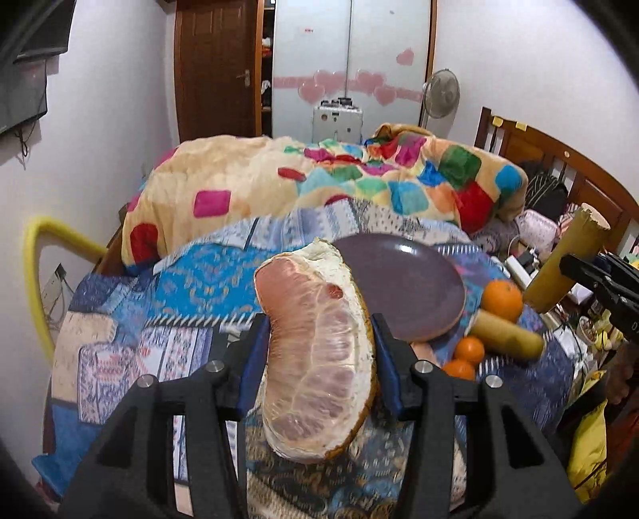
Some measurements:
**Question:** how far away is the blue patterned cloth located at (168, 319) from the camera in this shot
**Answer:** 24.4cm

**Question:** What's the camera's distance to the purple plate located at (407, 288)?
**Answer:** 29.4cm

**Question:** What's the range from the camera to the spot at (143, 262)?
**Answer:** 51.1cm

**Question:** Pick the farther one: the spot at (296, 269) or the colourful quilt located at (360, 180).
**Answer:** The colourful quilt located at (360, 180)

